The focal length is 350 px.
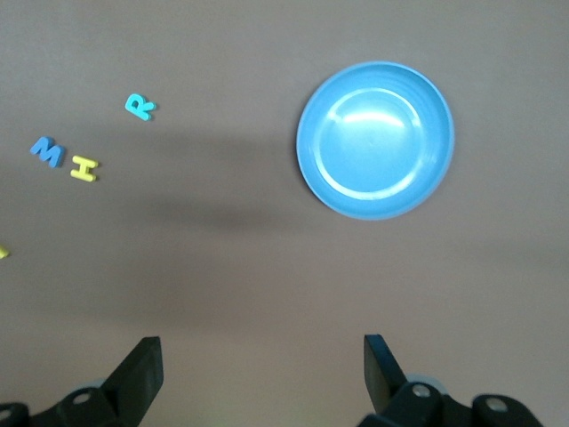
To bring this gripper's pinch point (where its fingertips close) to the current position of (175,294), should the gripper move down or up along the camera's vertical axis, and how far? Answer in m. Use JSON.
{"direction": "down", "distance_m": 0.064}

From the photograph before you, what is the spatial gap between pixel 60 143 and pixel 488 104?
1.880 ft

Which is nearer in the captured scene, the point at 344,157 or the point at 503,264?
the point at 344,157

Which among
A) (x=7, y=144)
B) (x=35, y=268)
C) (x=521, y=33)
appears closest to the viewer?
(x=521, y=33)

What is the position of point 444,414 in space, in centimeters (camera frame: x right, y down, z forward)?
(4.5, 5.7, 9.7)

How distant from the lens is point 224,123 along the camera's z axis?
1.495 feet

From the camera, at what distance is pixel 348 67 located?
1.414 feet

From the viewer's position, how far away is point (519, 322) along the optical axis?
0.520m

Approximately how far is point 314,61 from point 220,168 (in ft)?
0.607

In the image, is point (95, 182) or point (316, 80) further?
point (95, 182)

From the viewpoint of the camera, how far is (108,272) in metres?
0.524

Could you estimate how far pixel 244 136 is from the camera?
1.508 ft

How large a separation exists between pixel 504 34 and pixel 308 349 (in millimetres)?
508

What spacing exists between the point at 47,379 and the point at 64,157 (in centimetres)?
38.9

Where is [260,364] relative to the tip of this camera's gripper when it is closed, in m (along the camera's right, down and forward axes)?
(-0.031, 0.183, 0.394)

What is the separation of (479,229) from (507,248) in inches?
2.06

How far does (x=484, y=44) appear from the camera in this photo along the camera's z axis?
417mm

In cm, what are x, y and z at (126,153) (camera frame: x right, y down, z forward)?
(-22.0, -8.5, 47.1)

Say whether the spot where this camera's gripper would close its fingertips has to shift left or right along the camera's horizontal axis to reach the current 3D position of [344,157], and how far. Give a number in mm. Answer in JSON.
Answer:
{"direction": "right", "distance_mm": 87}

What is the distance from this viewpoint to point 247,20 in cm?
42.0

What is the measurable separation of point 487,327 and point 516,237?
0.489 feet

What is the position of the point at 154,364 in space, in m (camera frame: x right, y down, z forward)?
(-0.054, 0.061, 0.141)

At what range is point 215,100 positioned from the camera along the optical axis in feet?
1.469

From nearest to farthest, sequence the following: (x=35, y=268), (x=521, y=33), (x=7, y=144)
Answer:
(x=521, y=33), (x=7, y=144), (x=35, y=268)

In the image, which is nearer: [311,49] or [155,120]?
[311,49]

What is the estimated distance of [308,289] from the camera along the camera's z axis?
0.518m

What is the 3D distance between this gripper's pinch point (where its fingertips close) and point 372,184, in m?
0.340
